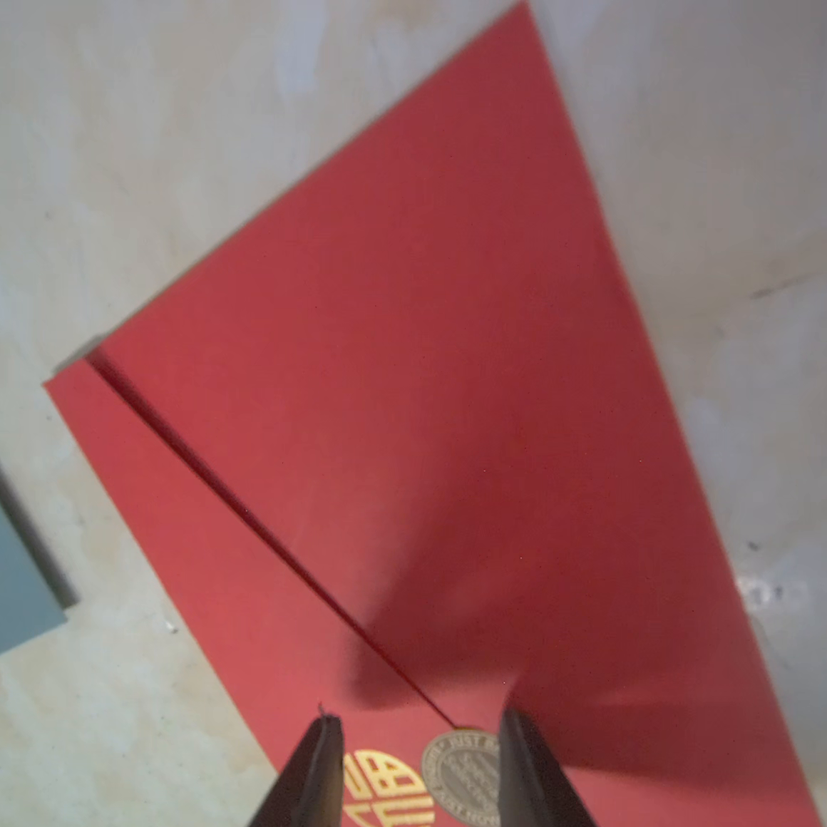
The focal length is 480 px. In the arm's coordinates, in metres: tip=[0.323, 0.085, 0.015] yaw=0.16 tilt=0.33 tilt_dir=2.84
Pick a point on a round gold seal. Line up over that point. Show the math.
Round gold seal: pixel (462, 777)
Spot straight below the gripper: (430, 717)
Error right in the image ≈ 0.007 m
Error up in the image ≈ -0.013 m
Image right, in the arm's axes = (cos(yaw), sin(yaw)) = (cos(0.16), sin(0.16)) = (0.987, 0.159)
Image up, in the arm's axes = (-sin(yaw), cos(yaw)) = (-0.159, 0.987)
Move = error right · image right + error up · image up = 0.007 · (0.987, 0.159) + (-0.013) · (-0.159, 0.987) = (0.009, -0.012) m
Goal = tip + move = (0.323, 0.085) + (0.009, -0.012) = (0.332, 0.073) m
Distance to move = √(0.009² + (-0.012)²) = 0.015 m
Lined up to begin with (within 0.02 m)? 0.015 < 0.02, so yes
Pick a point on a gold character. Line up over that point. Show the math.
Gold character: pixel (385, 803)
Spot straight below the gripper: (430, 717)
Error right in the image ≈ -0.011 m
Error up in the image ≈ -0.028 m
Image right, in the arm's axes = (cos(yaw), sin(yaw)) = (cos(0.16), sin(0.16)) = (0.987, 0.159)
Image up, in the arm's axes = (-sin(yaw), cos(yaw)) = (-0.159, 0.987)
Move = error right · image right + error up · image up = -0.011 · (0.987, 0.159) + (-0.028) · (-0.159, 0.987) = (-0.006, -0.029) m
Goal = tip + move = (0.323, 0.085) + (-0.006, -0.029) = (0.317, 0.056) m
Distance to move = √((-0.006)² + (-0.029)²) = 0.030 m
Lined up to begin with (within 0.02 m)? 0.030 ≥ 0.02, so no
